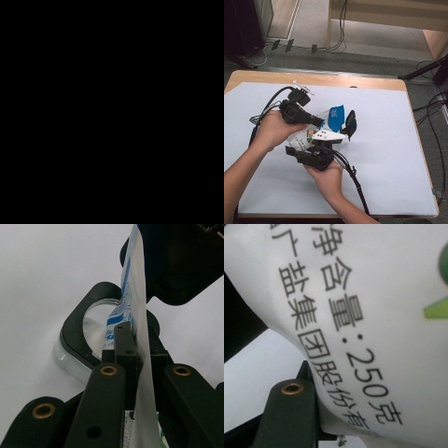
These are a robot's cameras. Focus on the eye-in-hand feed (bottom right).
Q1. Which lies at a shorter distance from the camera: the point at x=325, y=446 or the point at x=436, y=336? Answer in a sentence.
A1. Between the point at x=325, y=446 and the point at x=436, y=336, the one closer to the camera is the point at x=436, y=336.

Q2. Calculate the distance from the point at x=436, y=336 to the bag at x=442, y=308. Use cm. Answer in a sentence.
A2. Taking depth into account, the point at x=436, y=336 and the bag at x=442, y=308 are 0.6 cm apart.

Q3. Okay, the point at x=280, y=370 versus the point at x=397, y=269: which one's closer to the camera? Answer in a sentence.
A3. Comparing the point at x=280, y=370 with the point at x=397, y=269, the nearer to the camera is the point at x=397, y=269.

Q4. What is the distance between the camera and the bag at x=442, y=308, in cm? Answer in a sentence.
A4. Along the camera's viewing axis, the bag at x=442, y=308 is 4.7 cm out.

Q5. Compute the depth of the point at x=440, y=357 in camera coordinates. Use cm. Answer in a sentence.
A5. The point at x=440, y=357 has a depth from the camera of 5.0 cm.

